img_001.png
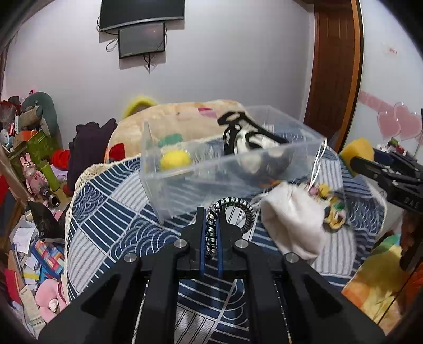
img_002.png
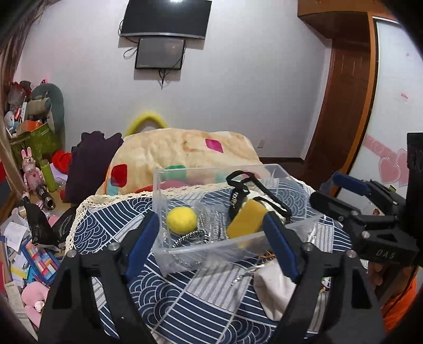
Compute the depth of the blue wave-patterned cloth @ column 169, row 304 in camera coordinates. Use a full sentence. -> Measured from the camera, the blue wave-patterned cloth @ column 169, row 304 is 15.1 cm away.
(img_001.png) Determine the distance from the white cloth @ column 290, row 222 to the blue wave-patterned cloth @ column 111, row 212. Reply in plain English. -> Straight-line distance, the white cloth @ column 290, row 222 to the blue wave-patterned cloth @ column 111, row 212: 23.4 cm.
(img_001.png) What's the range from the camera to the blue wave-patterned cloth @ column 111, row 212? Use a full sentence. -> The camera is separated from the blue wave-patterned cloth @ column 111, row 212 by 20.2 cm.
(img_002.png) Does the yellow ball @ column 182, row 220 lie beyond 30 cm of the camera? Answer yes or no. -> No.
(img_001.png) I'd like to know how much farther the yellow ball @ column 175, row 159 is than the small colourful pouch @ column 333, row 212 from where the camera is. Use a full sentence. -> Taking the small colourful pouch @ column 333, row 212 as the reference, the yellow ball @ column 175, row 159 is farther away by 7.0 cm.
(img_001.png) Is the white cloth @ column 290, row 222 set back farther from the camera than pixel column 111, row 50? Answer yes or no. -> No.
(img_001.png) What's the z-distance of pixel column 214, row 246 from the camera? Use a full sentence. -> The camera's distance to pixel column 214, row 246 comes out to 10.2 cm.
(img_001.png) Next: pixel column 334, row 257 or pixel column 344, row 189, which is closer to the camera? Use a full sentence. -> When pixel column 334, row 257 and pixel column 344, row 189 are compared by distance to the camera, the closer is pixel column 334, row 257.
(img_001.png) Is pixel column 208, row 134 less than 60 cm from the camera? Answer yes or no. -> Yes.
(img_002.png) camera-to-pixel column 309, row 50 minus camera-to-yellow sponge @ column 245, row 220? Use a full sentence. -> From the camera, pixel column 309, row 50 is more distant than the yellow sponge @ column 245, row 220 by 113.0 cm.
